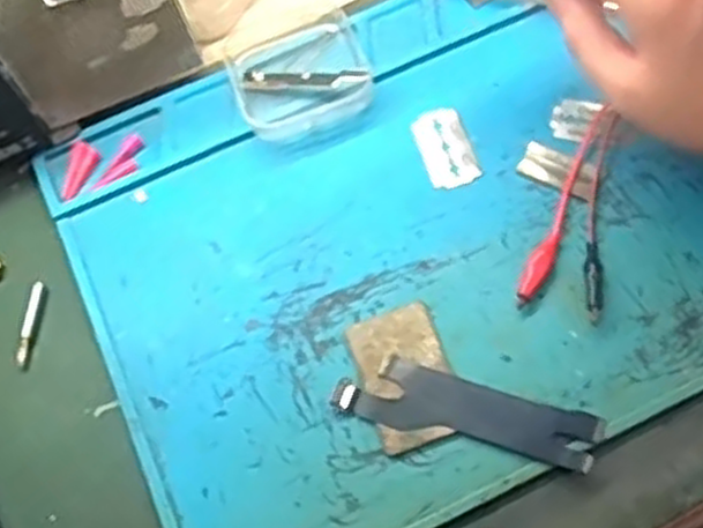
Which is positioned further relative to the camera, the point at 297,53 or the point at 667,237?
the point at 297,53

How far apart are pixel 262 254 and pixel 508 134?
0.417 ft

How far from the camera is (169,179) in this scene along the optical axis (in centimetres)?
44.3

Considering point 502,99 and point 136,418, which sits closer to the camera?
point 136,418

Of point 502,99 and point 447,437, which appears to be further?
point 502,99

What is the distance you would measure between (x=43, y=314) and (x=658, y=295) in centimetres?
27.1

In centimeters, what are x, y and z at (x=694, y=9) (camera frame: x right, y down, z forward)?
(12.7, -9.4, 32.8)

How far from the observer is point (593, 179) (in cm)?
40.2

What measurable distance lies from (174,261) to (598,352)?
194 mm

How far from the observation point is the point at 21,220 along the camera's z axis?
0.446 meters

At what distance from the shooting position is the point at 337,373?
383 millimetres

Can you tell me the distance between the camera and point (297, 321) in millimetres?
399

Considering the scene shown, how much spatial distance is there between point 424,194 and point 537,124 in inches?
2.51

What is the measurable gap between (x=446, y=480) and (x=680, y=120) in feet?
0.561

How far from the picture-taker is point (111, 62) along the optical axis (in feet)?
1.473

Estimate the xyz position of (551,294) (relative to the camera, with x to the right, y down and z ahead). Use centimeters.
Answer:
(8.6, 1.3, 38.4)

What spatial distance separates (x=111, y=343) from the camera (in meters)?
0.409

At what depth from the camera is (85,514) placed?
0.382 metres

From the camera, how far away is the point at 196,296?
1.357ft

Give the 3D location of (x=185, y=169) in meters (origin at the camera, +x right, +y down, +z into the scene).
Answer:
(-0.077, -0.044, 0.445)

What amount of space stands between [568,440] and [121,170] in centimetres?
24.5
